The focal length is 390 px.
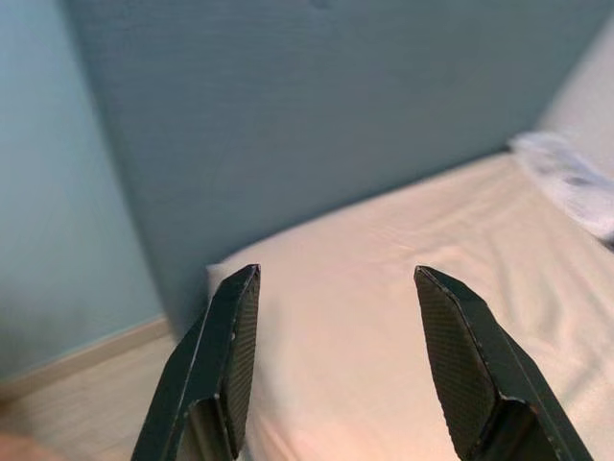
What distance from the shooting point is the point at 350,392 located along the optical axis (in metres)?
0.452

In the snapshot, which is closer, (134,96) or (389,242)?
(134,96)

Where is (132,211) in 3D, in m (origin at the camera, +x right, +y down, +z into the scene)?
(-0.221, -0.019, 0.495)

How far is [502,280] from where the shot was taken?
61.1cm

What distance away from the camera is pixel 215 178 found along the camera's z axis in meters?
0.490

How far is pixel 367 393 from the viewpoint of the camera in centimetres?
45.6

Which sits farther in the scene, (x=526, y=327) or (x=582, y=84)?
(x=582, y=84)

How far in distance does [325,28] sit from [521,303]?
0.477 meters

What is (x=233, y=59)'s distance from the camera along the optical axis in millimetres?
384

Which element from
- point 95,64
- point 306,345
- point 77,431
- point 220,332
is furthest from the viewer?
point 77,431

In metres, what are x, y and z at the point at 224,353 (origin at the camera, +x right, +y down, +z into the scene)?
(-0.015, 0.024, 0.073)

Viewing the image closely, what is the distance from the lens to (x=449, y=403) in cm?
8.7

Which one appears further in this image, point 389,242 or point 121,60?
point 389,242

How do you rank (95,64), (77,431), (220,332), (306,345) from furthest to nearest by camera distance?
(77,431), (306,345), (95,64), (220,332)

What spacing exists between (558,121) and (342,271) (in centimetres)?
67.8

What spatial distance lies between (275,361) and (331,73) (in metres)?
0.342

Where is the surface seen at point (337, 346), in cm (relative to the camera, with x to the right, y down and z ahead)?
(3.8, 14.9, 48.6)

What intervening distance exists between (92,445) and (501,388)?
962 millimetres

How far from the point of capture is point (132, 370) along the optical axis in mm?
890

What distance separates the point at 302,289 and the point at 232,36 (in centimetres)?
31.8

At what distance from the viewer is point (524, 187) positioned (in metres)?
0.802

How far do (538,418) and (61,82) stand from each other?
20.38 inches

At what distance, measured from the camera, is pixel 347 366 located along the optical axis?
1.548ft
